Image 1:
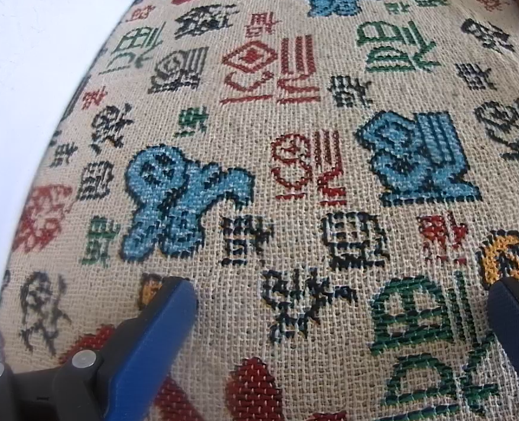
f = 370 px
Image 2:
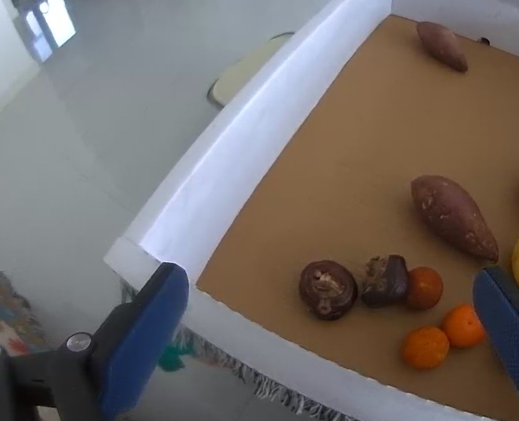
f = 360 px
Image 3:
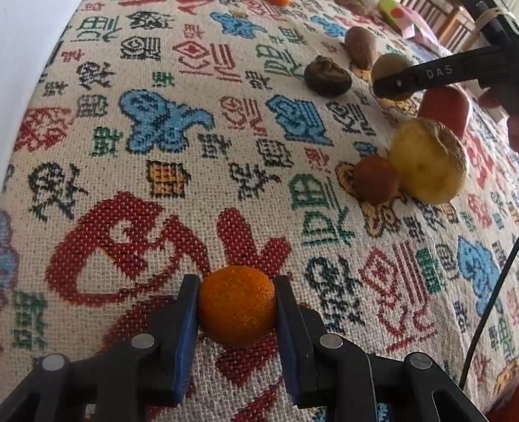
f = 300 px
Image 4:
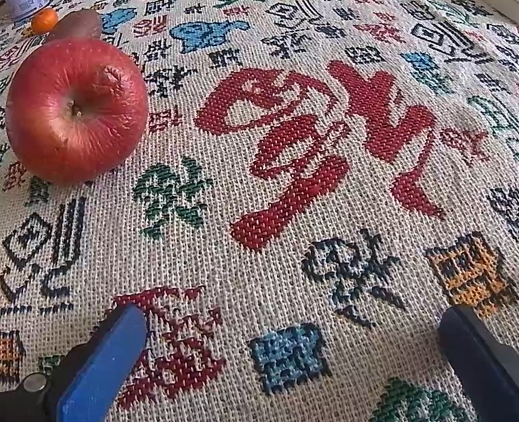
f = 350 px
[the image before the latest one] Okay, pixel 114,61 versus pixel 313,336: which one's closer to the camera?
Pixel 313,336
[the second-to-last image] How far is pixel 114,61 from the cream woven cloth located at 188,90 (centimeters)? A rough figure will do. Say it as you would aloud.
Seven centimetres
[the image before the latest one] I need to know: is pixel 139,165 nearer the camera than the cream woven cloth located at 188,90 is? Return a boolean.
True
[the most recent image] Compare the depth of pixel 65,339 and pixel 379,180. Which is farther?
Pixel 379,180
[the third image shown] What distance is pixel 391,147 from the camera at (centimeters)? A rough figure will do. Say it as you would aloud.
Twenty-one centimetres
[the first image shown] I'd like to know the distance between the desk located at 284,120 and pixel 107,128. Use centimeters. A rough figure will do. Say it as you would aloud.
Ten centimetres
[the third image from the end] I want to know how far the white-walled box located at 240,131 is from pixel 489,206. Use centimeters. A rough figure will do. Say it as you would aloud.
Twenty-two centimetres
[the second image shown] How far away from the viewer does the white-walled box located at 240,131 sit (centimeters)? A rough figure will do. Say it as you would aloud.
Twenty-four centimetres
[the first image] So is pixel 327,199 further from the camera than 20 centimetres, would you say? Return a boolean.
False
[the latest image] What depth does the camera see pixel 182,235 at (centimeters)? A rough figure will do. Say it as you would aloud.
Thirteen centimetres
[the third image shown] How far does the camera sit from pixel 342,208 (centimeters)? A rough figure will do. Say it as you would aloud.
Eighteen centimetres
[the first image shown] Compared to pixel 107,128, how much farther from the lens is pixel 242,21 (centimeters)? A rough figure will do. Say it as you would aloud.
Four centimetres
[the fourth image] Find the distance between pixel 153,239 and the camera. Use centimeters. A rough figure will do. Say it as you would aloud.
Thirteen centimetres
